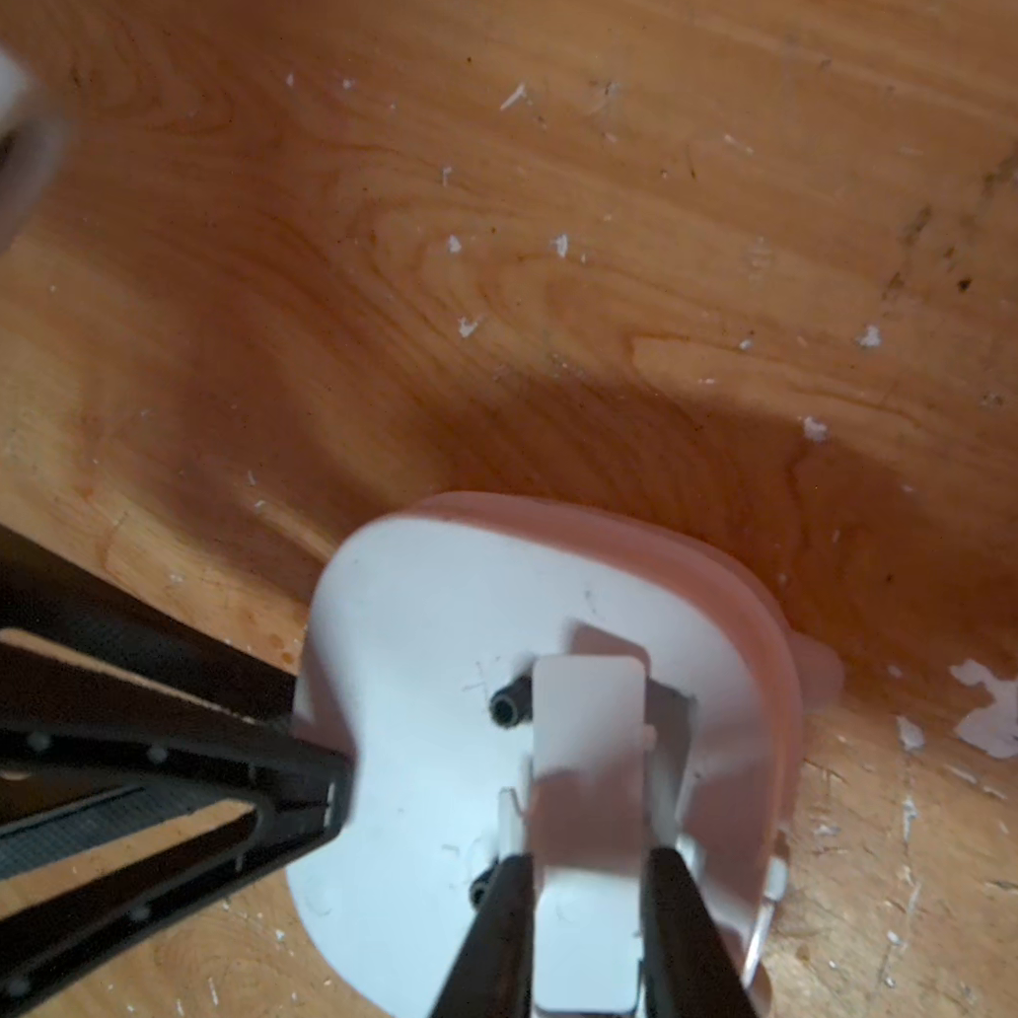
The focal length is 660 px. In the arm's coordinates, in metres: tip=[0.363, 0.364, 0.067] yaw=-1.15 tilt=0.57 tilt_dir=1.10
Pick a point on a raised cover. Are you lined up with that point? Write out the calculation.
Raised cover: at (584, 733)
Where the gripper would land: (596, 890)
Gap right in the image ≈ -0.003 m
Gap up in the image ≈ 0.020 m
Image right, in the arm's axes = (cos(yaw), sin(yaw)) = (cos(-1.15), sin(-1.15)) = (0.408, -0.913)
Image up, in the arm's axes = (-sin(yaw), cos(yaw)) = (0.913, 0.408)
Move = gap right × image right + gap up × image up = -0.003 × (0.408, -0.913) + 0.020 × (0.913, 0.408) = (0.017, 0.011) m
Target = tip + move = (0.363, 0.364) + (0.017, 0.011) = (0.380, 0.375) m
Length of the move = √(0.017² + 0.011²) = 0.02025 m
Lined up (within 0.02 m)? 0.02025 ≥ 0.02, so no
